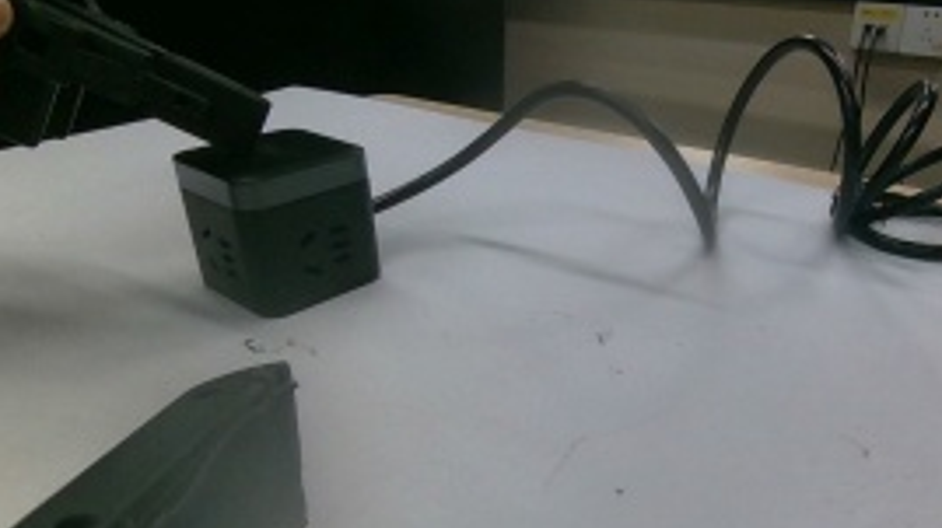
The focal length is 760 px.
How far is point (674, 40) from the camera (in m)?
1.54
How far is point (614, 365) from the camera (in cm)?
27.2
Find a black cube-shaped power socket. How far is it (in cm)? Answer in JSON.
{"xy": [274, 197], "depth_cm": 28.2}
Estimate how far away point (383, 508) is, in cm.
20.7
